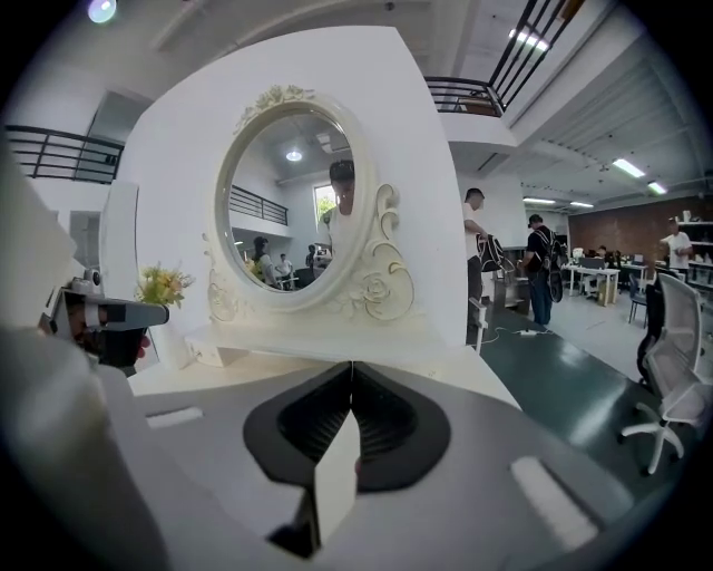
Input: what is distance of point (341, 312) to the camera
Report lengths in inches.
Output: 16.3
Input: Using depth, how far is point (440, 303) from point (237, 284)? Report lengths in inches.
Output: 22.6
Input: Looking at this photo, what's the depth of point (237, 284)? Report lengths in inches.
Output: 17.8
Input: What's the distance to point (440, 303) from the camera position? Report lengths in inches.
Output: 15.5
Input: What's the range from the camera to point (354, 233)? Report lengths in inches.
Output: 14.5
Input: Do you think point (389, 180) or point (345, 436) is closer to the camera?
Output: point (345, 436)
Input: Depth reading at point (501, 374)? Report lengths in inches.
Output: 43.9
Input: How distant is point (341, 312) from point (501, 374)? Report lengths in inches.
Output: 67.2
